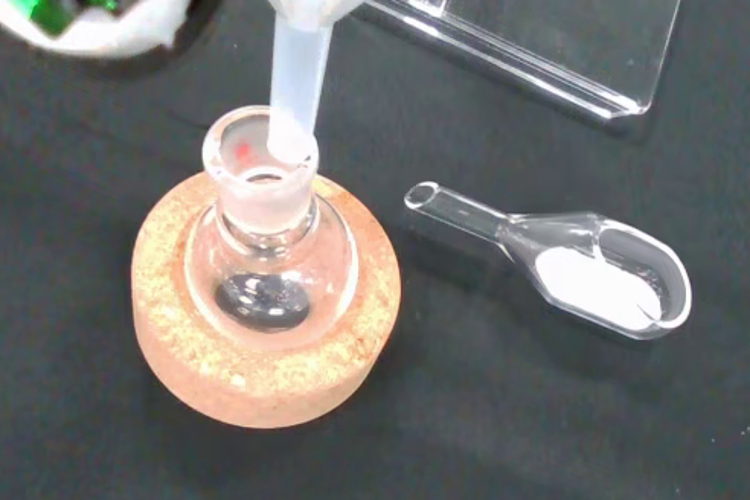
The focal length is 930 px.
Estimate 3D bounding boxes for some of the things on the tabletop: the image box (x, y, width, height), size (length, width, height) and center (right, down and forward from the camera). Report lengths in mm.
1. glass weighing funnel: [405, 181, 287, 159]; [104, 29, 26]; [61, 3, 322] mm

